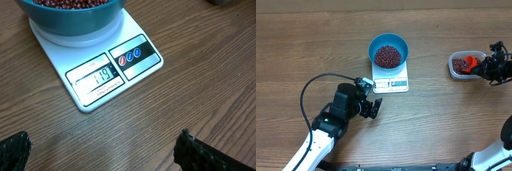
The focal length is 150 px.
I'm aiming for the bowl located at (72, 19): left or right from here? The answer is left.
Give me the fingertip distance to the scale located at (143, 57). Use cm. approx 17.3 centimetres
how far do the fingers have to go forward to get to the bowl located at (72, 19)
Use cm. Approximately 10.4 centimetres.
